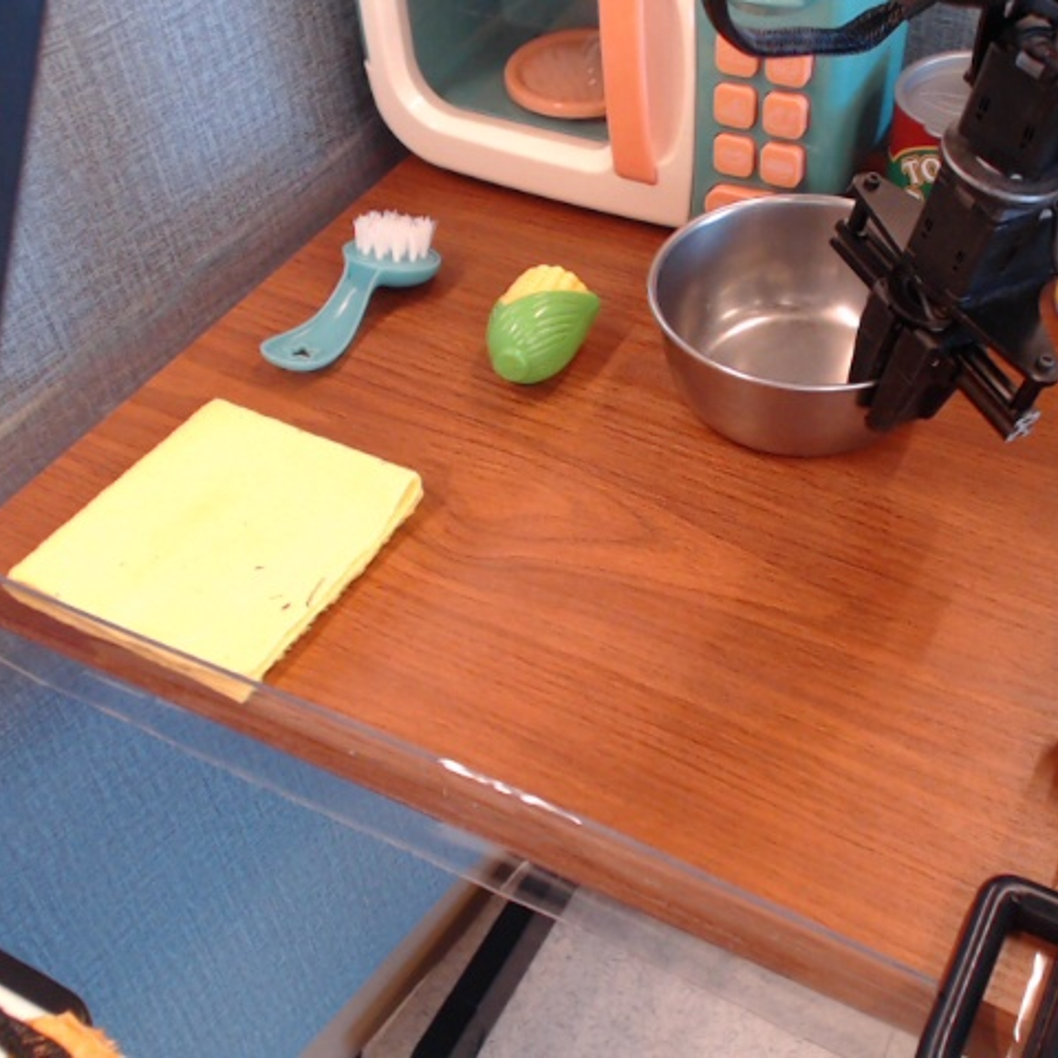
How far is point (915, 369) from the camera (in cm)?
44.5
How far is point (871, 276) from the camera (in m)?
0.466
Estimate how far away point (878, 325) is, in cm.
45.5
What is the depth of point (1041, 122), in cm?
37.7
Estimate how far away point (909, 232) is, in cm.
44.4
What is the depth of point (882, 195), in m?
0.455
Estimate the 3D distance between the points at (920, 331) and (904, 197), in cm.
5.0
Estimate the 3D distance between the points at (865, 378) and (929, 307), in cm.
3.6
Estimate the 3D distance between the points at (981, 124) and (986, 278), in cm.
5.1
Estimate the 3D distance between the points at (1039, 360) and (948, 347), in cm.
3.1
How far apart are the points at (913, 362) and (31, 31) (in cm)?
34.3
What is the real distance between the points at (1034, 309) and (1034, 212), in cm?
3.5
